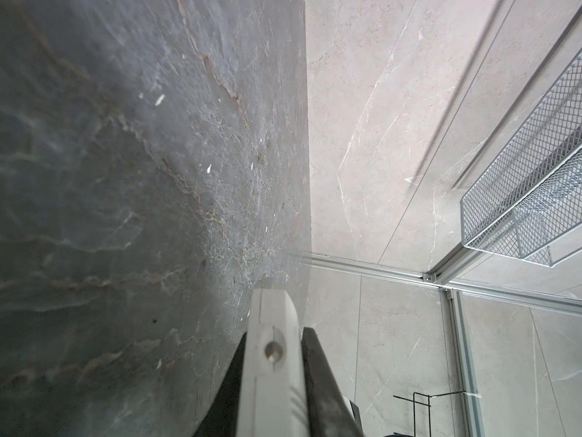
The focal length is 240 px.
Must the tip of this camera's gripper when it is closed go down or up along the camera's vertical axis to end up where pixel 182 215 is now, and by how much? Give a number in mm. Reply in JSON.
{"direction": "up", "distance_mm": 48}

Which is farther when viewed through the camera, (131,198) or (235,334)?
(235,334)

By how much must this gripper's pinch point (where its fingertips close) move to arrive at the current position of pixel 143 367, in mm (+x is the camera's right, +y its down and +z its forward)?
(-49, 4, -7)

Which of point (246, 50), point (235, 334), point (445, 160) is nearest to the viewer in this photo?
point (246, 50)

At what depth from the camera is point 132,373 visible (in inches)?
3.31

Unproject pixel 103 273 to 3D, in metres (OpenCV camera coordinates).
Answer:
(-0.053, 0.015, 0.067)

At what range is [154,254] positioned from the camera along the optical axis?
8.6 centimetres

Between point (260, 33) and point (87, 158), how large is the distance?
14.2 centimetres

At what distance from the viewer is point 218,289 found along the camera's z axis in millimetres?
142

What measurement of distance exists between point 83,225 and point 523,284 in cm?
107.5

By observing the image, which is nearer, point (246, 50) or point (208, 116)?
point (208, 116)

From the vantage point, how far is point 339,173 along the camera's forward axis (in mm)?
533

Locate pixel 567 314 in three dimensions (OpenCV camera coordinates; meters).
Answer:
(0.849, 0.276, 0.808)

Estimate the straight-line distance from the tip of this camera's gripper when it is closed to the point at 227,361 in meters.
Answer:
0.098

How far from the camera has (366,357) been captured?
78.8 cm

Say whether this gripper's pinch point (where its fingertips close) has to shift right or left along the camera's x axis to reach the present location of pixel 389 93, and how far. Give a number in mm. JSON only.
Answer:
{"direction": "right", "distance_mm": 153}

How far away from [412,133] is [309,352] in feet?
1.426

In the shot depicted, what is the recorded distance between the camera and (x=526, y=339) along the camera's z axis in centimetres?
78.2

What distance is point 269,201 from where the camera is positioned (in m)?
0.226

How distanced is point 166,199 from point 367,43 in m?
0.344

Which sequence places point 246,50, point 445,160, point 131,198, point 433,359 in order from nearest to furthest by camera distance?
point 131,198 < point 246,50 < point 445,160 < point 433,359

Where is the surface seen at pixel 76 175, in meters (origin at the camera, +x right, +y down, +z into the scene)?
(-0.052, -0.010, 0.056)

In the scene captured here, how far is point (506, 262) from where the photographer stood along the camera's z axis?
0.698 meters

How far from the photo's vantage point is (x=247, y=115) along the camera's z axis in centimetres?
15.2

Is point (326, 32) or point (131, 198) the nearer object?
point (131, 198)

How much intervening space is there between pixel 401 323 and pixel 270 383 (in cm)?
88.9

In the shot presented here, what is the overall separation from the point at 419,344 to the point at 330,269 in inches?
13.42
